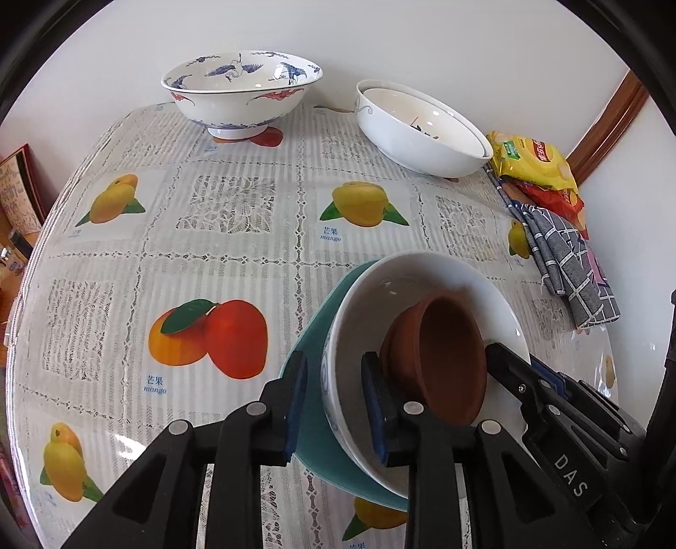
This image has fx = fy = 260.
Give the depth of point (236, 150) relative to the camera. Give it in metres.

around 0.232 m

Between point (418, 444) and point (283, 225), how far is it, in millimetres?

around 181 mm

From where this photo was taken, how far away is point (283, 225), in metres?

around 0.201 m

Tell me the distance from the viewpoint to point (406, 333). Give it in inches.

around 4.0 in

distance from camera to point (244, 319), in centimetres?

around 16.4 cm

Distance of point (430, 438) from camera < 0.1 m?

yes

